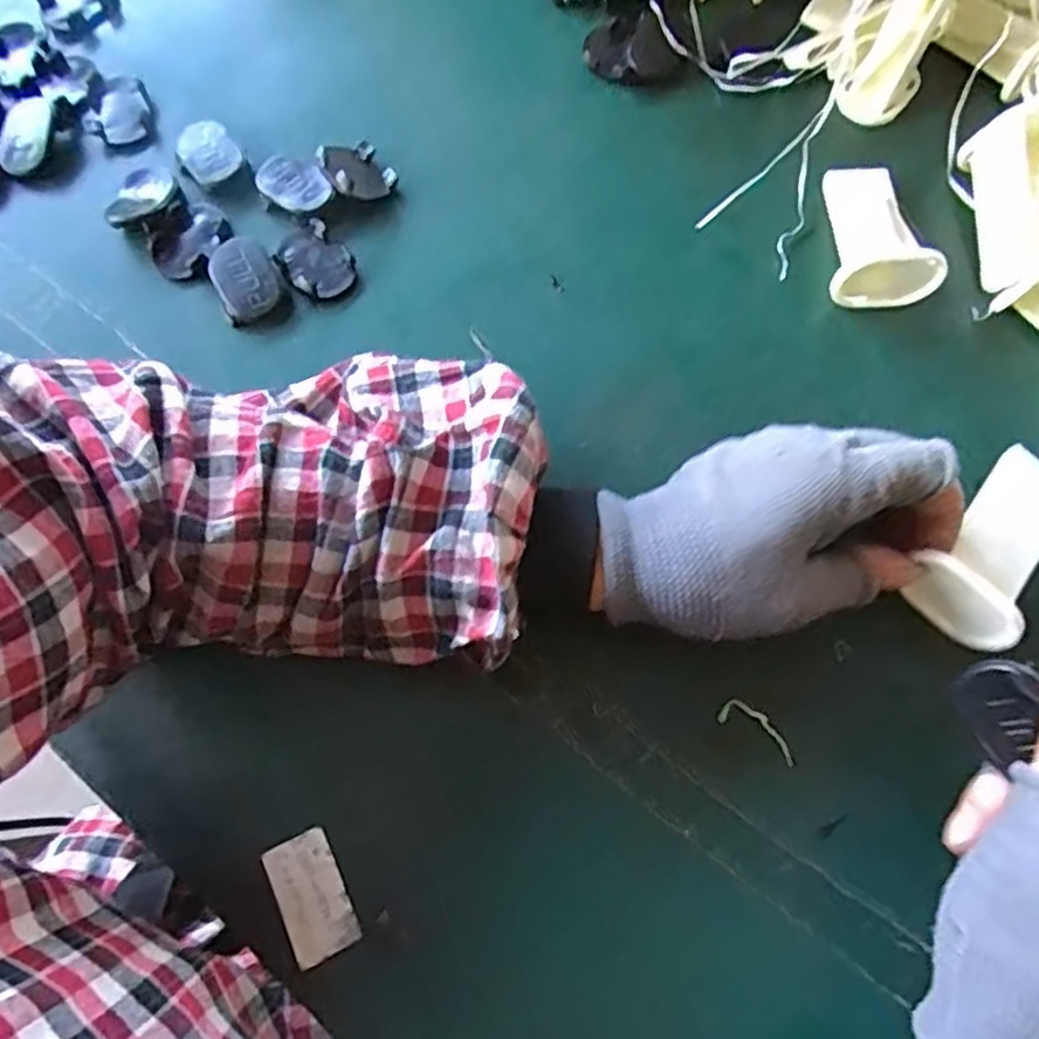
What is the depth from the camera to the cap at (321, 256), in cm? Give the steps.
Edges: (291, 234), (346, 296)
Actual span across the view ≈ 4.0 cm
Span in the image = sqrt((346 - 291)^2 + (296 - 234)^2) = 83 px
Focal length ≈ 760 px
Distance from the camera = focal length * actual span / span in the image = 760 * 4.0 / 83 = 36.6 cm
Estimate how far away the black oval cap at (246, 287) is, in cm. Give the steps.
Edges: (228, 239), (265, 317)
Actual span across the view ≈ 4.2 cm
Span in the image = sqrt((265 - 228)^2 + (317 - 239)^2) = 86 px
Distance from the camera = focal length * actual span / span in the image = 760 * 4.2 / 86 = 37.1 cm
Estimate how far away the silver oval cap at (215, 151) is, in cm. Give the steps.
Edges: (187, 125), (228, 181)
Actual span across the view ≈ 3.5 cm
Span in the image = sqrt((228 - 187)^2 + (181 - 125)^2) = 69 px
Distance from the camera = focal length * actual span / span in the image = 760 * 3.5 / 69 = 38.6 cm
